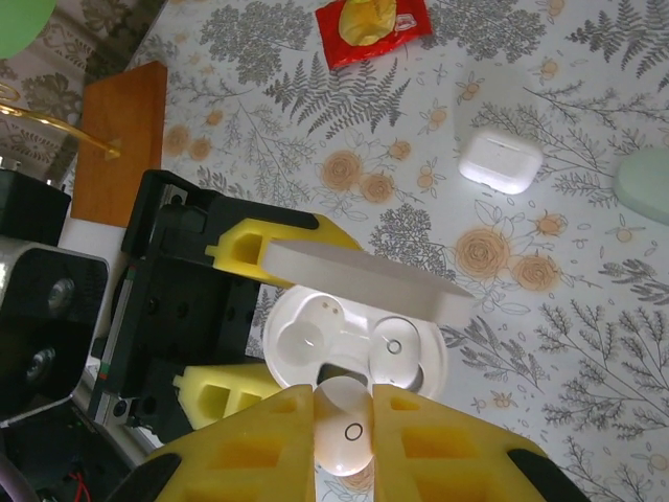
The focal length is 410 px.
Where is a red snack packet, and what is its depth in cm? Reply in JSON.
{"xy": [373, 26], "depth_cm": 38.6}
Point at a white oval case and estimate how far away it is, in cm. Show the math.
Position in the image: (500, 160)
Edges: (465, 146), (535, 174)
Size in pixels = √((535 − 465)² + (174 − 146)²) = 75 px
Physical size ≈ 5.7 cm
Depth = focal length × physical size / size in pixels = 410 × 5.7 / 75 = 31.2 cm
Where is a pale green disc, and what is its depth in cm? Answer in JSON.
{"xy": [646, 183], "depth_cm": 27.0}
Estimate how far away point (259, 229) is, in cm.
14.1
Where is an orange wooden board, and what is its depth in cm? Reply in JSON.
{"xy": [123, 136], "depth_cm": 48.2}
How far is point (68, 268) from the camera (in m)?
0.101
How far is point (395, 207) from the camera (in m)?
0.357
